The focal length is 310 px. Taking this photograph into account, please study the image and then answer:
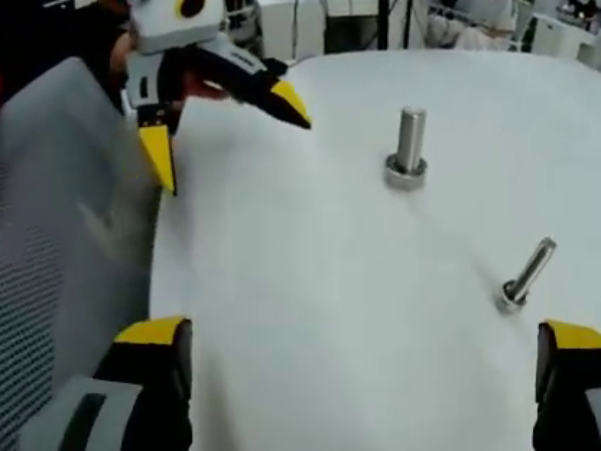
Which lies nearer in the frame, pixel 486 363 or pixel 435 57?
pixel 486 363

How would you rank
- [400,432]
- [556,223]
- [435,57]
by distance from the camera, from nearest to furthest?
1. [400,432]
2. [556,223]
3. [435,57]

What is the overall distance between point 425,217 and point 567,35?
377.2 cm

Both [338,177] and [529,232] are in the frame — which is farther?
[338,177]

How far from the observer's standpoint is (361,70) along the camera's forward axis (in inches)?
18.31

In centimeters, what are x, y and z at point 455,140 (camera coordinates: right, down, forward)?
(16.8, -9.1, 29.4)

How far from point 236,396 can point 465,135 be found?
33.5 cm

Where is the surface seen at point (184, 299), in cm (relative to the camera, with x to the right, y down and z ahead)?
(-8.2, 5.2, 19.9)

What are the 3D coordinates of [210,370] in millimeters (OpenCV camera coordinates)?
(-56, 86, 163)

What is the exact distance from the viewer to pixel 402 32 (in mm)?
1752

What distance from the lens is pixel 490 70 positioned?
0.462m

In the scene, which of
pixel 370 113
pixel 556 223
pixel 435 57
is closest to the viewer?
pixel 556 223

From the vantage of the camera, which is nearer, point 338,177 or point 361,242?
point 361,242

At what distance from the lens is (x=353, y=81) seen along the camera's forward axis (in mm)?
426

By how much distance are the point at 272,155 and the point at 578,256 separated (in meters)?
0.301

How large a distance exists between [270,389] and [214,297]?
0.073m

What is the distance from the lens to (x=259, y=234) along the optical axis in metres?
0.233

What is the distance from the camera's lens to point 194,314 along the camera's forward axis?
190 millimetres

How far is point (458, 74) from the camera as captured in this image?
1.441 ft

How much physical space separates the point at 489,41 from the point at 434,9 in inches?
29.18

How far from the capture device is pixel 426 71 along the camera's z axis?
17.80 inches

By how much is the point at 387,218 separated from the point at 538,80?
539mm

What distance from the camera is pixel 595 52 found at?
1.871 m
